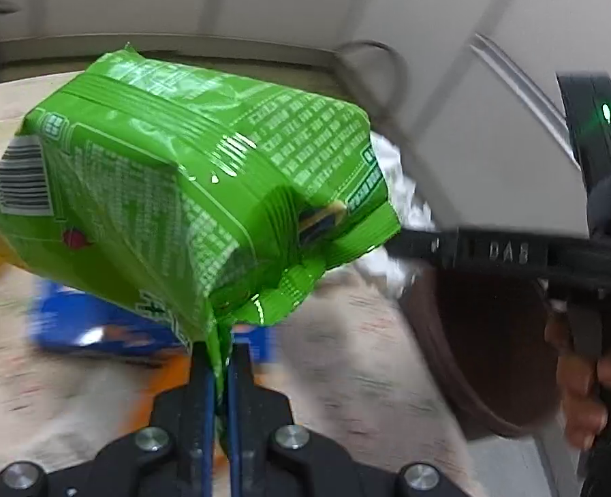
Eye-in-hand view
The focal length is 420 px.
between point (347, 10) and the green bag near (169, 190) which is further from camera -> point (347, 10)
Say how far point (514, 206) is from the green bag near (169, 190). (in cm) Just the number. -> 78.9
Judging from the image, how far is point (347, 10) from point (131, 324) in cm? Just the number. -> 104.3
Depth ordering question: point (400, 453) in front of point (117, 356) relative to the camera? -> No
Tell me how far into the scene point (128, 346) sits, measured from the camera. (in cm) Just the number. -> 26.1
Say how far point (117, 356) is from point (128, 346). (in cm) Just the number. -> 1.5
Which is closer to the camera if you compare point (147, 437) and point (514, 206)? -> point (147, 437)
